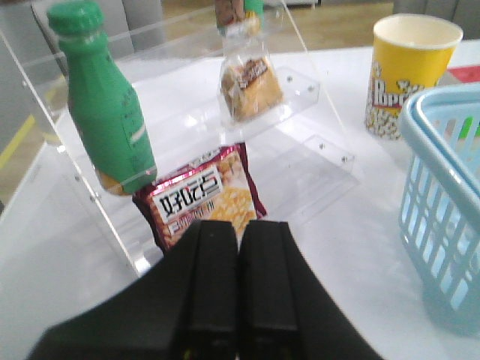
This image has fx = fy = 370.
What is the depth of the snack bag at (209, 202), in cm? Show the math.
Actual size ≈ 13.0 cm
Opposite edges: (153, 233), (251, 180)
Apparent size = sqrt((251 - 153)^2 + (233 - 180)^2) = 111 px
Distance from the camera = focal length * actual size / apparent size = 370 * 13.0 / 111 = 43.3 cm
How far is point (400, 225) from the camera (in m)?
0.468
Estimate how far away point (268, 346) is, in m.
0.071
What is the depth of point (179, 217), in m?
0.398
